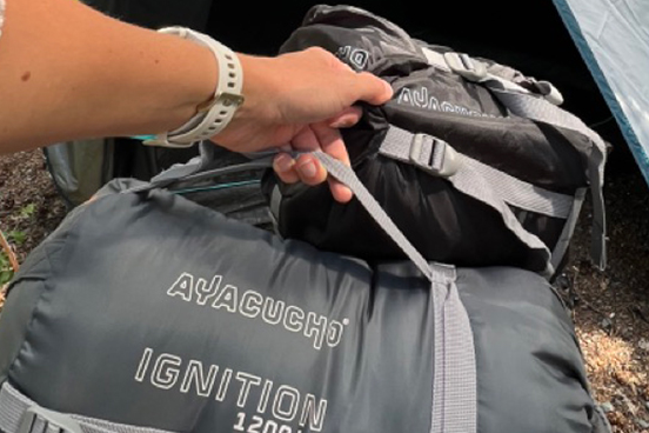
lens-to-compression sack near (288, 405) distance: 49.8 cm
